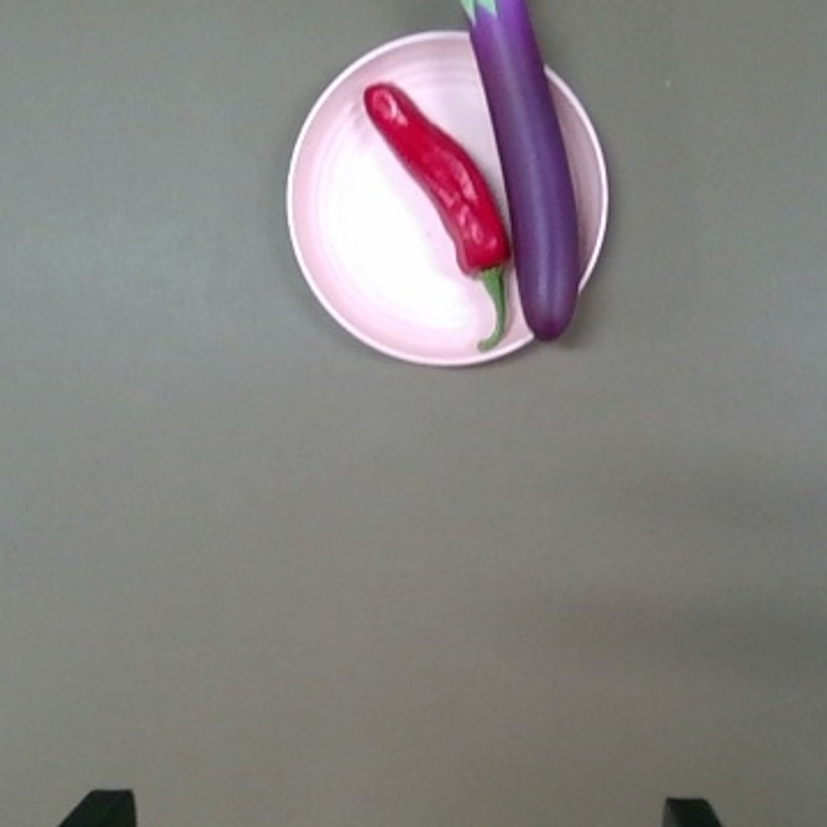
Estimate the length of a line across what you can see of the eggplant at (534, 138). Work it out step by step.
Actual span ≈ 3.7 cm
Opposite edges: (498, 146), (561, 133)
Apparent span = √((561 − 498)² + (146 − 133)²) = 64 px
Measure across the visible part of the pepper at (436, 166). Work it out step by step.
Actual span ≈ 15.1 cm
Opposite edges: (398, 85), (505, 312)
Apparent span = √((505 − 398)² + (312 − 85)²) = 251 px
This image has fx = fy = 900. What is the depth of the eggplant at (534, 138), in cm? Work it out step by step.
Distance from the camera = focal length × actual span ÷ apparent span = 900 × 3.7 ÷ 64 = 52.0 cm
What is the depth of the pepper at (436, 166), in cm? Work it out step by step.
Distance from the camera = focal length × actual span ÷ apparent span = 900 × 15.1 ÷ 251 = 54.1 cm
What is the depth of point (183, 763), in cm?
63.4
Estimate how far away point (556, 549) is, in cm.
60.2
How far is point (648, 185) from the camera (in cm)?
56.6
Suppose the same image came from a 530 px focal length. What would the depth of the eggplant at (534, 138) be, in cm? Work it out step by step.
Distance from the camera = focal length × actual span ÷ apparent span = 530 × 3.7 ÷ 64 = 30.6 cm
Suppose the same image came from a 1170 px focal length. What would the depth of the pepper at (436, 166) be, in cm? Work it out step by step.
Distance from the camera = focal length × actual span ÷ apparent span = 1170 × 15.1 ÷ 251 = 70.4 cm
